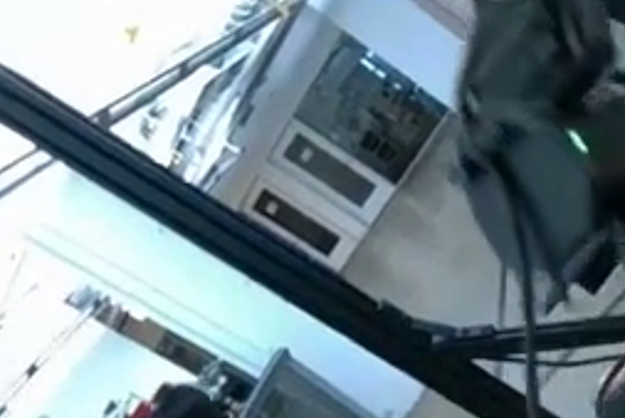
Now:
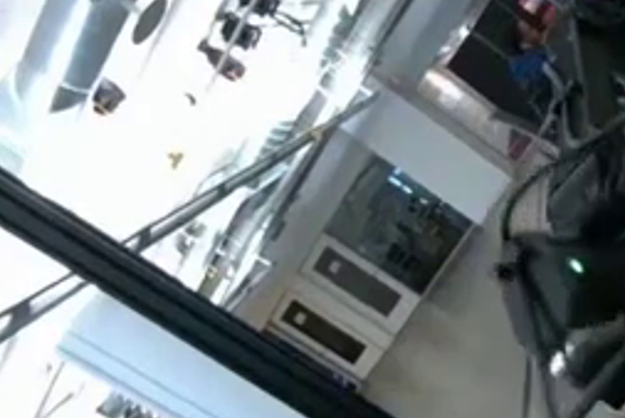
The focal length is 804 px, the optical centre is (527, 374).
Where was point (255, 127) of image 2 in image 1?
[217, 1]
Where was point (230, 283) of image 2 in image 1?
[198, 170]
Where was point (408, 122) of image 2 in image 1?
out of view
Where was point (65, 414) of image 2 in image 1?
[32, 304]
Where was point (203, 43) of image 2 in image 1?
out of view
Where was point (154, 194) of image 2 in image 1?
[111, 71]
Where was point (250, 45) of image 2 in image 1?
out of view
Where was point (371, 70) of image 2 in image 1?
out of view
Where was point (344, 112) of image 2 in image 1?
out of view
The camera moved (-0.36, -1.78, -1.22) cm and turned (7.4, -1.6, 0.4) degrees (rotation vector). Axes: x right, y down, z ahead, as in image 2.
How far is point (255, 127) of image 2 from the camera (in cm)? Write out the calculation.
Match in image 1: (217, 1)
Lens distortion: small
Without the rotation = (217, 1) rotated by (-7.4, 1.6, -0.4) degrees = (255, 126)
Shift in y = 126 − 127 = -1 px, too small to triangulate
Depth ≈ 448.4 cm
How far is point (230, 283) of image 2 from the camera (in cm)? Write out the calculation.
Match in image 1: (198, 170)
Lens distortion: small
Without the rotation = (198, 170) rotated by (-7.4, 1.6, -0.4) degrees = (230, 281)
Shift in y = 281 − 283 = -2 px, too small to triangulate
Depth ≈ 465.4 cm
